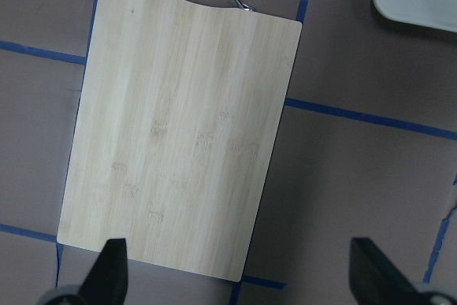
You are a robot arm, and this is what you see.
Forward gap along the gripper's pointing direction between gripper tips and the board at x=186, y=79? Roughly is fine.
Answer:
288 millimeters
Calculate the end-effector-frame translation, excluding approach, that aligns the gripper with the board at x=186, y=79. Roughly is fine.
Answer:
39 millimeters to the left, then 70 millimeters up
